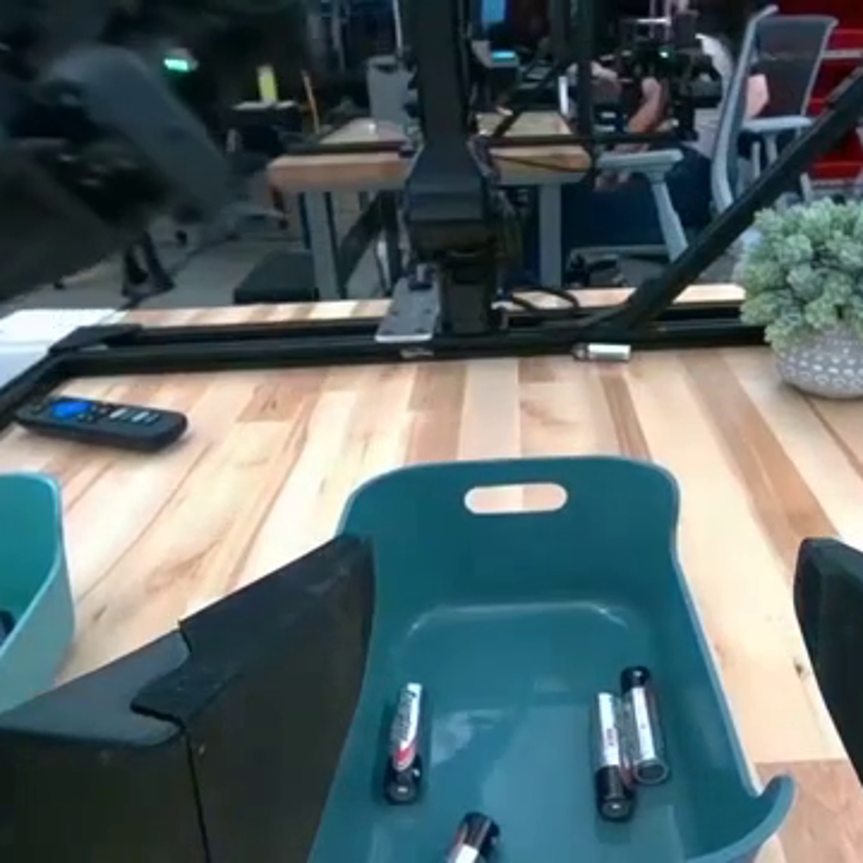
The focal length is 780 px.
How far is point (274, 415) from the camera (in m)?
0.61
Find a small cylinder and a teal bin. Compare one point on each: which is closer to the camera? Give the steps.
Small cylinder: pixel (643, 722), depth ≈ 30.5 cm
Teal bin: pixel (530, 600), depth ≈ 38.3 cm
Comparison: 30.5 < 38.3
Answer: small cylinder
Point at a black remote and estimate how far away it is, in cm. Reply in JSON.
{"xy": [99, 423], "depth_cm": 56.7}
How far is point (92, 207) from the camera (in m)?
0.26
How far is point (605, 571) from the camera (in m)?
0.38
